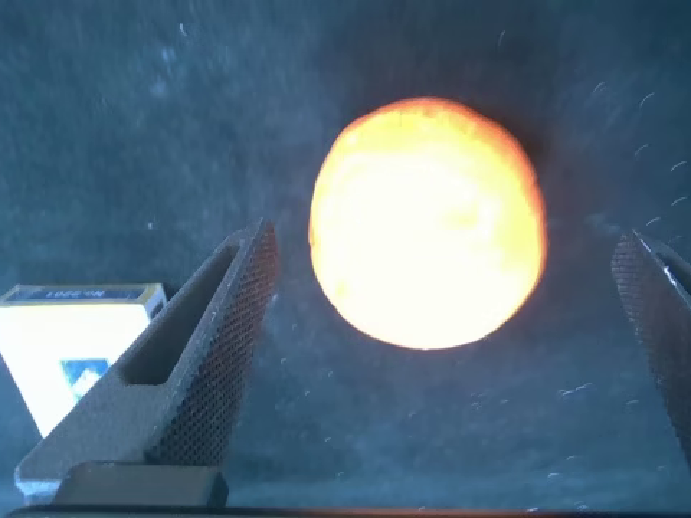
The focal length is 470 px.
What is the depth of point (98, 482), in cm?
6.3
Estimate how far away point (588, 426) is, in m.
0.232
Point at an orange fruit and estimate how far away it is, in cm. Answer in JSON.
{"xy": [428, 238], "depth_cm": 11.9}
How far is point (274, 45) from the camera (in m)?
0.155
